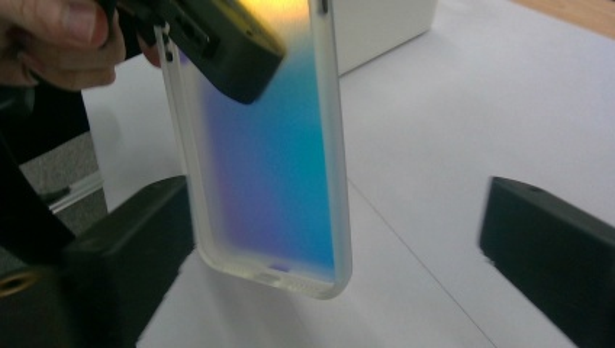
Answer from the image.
Looking through the camera, the point at (582,157) is about 9.6 inches away.
Measured from the camera, the point at (485,312) is 7.8 inches away.
The z-distance from the camera to the point at (377,139) is 11.4 inches.
As far as I can tell, the point at (150,93) is 15.2 inches from the camera.
The direct distance between the point at (377,139) and the point at (582,157) works out to 6.2 inches.
